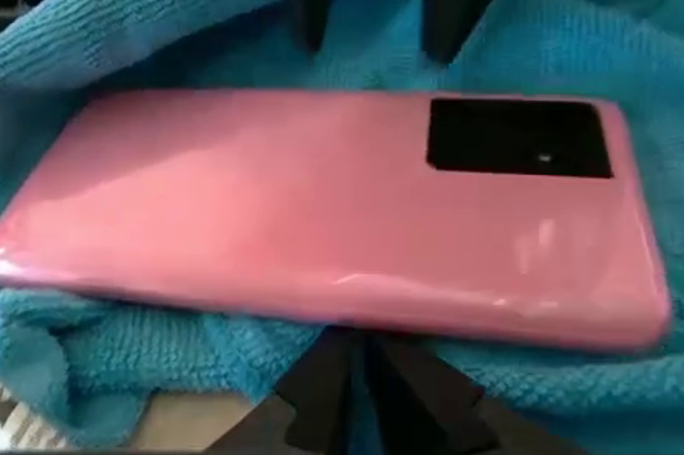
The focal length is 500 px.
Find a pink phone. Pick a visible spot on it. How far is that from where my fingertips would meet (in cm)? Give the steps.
Where the fingertips would meet: at (363, 348), depth ≈ 11.0 cm
Pink phone: at (328, 209), depth ≈ 10.3 cm
Forward = object depth - fingertip depth = 10.3 - 11.0 = -0.7 cm
Right of the fingertips ≈ -0.8 cm
Down from the fingertips ≈ -2.9 cm
Total distance = sqrt(forward^2 + right^2 + down^2) = sqrt((-0.7)^2 + (-0.8)^2 + (-2.9)^2) = 3.1 cm
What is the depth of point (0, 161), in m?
0.123
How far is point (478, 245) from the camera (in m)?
0.095
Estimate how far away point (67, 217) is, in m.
0.110
